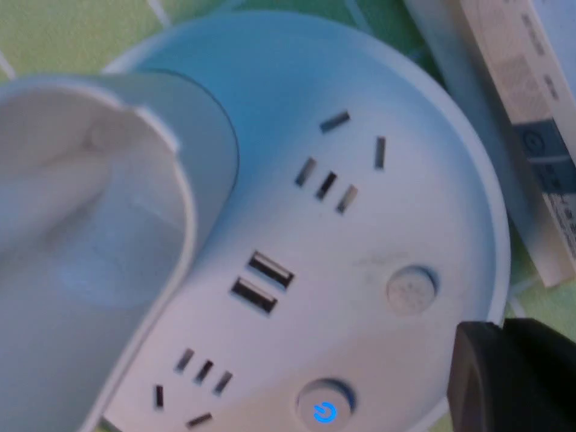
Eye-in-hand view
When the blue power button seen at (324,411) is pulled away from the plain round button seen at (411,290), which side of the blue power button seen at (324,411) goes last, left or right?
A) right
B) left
A
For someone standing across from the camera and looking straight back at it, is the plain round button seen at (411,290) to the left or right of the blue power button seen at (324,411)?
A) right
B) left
B
